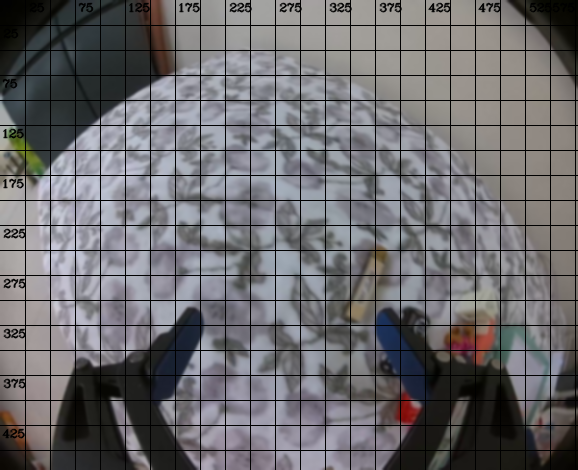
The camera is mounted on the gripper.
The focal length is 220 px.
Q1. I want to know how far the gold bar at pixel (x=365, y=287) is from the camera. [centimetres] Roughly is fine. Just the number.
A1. 20

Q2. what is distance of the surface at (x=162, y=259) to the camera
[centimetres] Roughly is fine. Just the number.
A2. 21

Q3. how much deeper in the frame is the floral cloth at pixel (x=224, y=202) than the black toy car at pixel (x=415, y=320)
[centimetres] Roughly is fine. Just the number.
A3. 6

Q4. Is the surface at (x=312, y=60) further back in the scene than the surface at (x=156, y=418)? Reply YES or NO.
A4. YES

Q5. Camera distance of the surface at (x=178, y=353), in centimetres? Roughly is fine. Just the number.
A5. 8

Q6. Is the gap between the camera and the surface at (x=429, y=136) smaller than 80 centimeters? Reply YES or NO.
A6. YES

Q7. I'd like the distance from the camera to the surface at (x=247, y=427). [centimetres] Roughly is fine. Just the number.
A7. 16

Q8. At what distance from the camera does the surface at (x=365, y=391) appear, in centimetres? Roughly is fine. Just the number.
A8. 18

